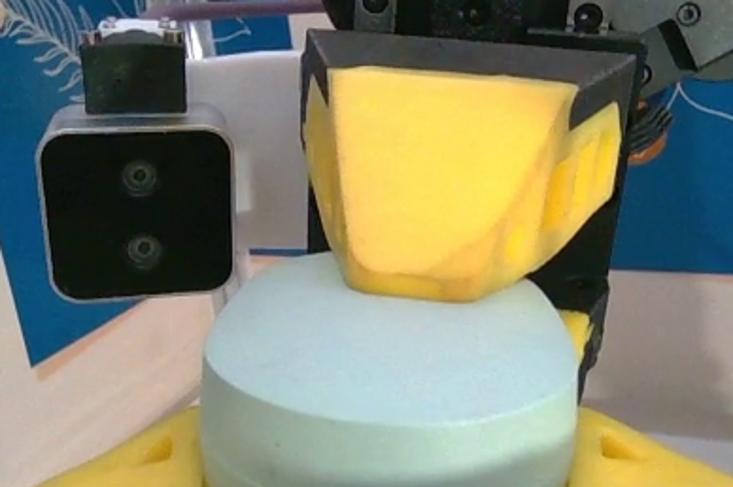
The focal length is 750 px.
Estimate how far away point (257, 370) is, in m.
0.070
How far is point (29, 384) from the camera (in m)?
0.644
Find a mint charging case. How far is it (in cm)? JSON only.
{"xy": [378, 461], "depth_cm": 6.3}
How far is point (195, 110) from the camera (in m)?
0.175
